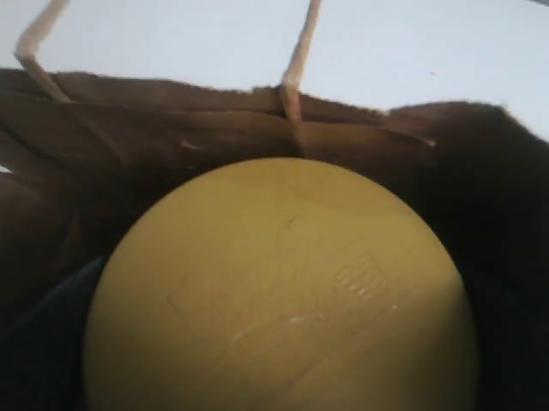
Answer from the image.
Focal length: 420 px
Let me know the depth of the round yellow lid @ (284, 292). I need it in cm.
7.6 centimetres

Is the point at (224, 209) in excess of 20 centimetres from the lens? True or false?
false

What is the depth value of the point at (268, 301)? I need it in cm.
7.5 centimetres

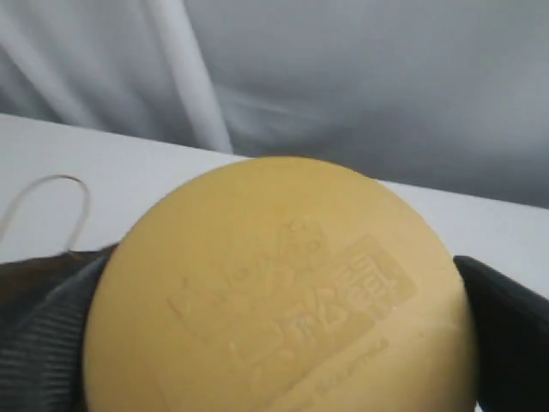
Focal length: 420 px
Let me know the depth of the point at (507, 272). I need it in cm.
53.9 centimetres

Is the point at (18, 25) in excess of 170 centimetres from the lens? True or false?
false

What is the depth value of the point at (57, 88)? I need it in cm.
88.1 centimetres

